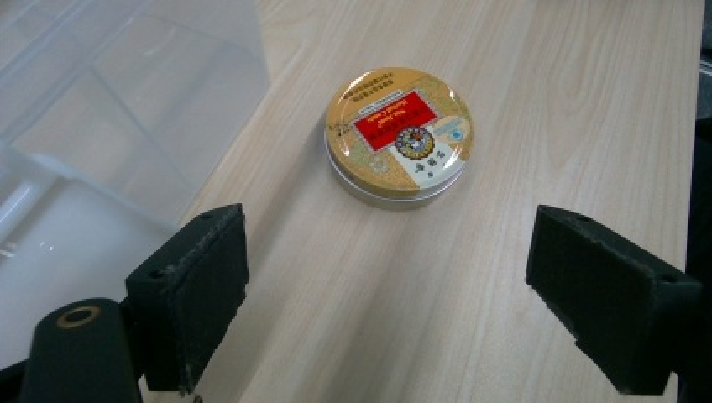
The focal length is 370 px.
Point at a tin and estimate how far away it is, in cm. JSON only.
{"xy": [400, 133], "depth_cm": 16.9}
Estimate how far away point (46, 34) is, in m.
0.085
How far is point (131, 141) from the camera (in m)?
0.125
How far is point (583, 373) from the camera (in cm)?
15.4
